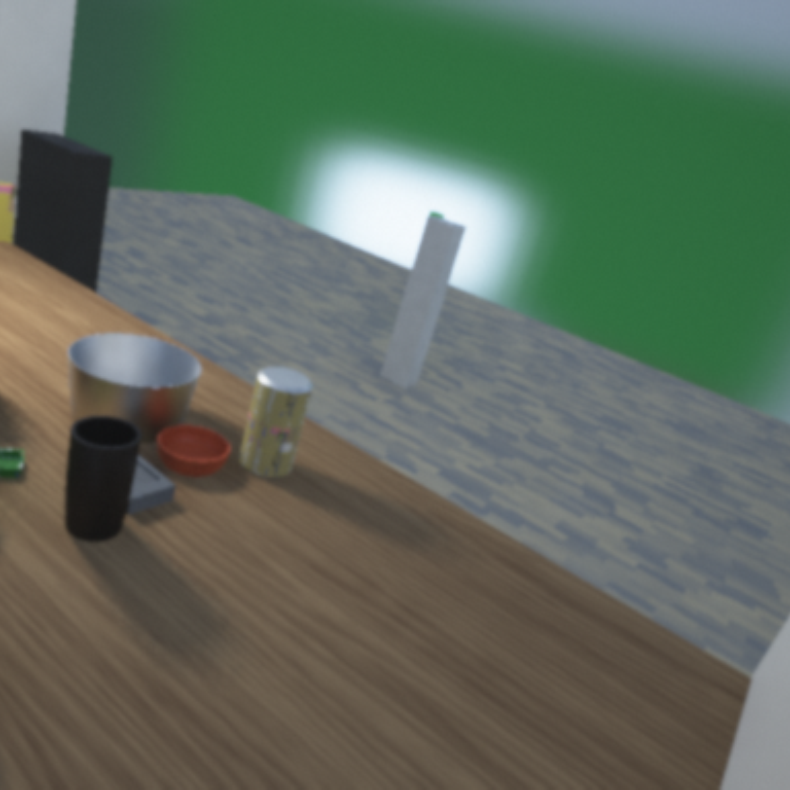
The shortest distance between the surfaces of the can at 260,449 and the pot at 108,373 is 7.7 centimetres.
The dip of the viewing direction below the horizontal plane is 21°.
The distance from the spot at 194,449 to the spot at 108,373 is 18.1 centimetres.
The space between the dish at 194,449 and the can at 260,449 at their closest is 1.7 centimetres.
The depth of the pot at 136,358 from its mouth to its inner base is 7.5 centimetres.
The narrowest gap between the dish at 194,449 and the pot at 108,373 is 0.8 centimetres.
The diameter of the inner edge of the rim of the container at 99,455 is 5.6 centimetres.
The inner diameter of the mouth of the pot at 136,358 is 15.7 centimetres.
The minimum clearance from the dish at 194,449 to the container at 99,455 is 9.9 centimetres.
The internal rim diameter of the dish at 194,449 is 8.0 centimetres.
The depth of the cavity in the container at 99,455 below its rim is 10.3 centimetres.
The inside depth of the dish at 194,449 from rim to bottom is 2.0 centimetres.
